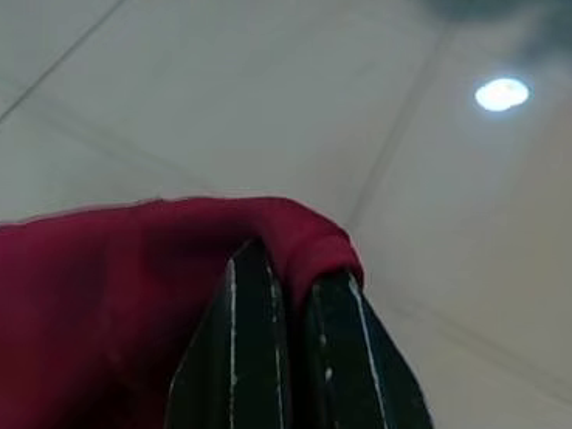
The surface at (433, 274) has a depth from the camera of 36.3 inches.
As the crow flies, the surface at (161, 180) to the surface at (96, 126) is 5.6 inches.
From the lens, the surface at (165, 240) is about 4.4 inches away.
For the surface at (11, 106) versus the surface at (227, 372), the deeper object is the surface at (11, 106).
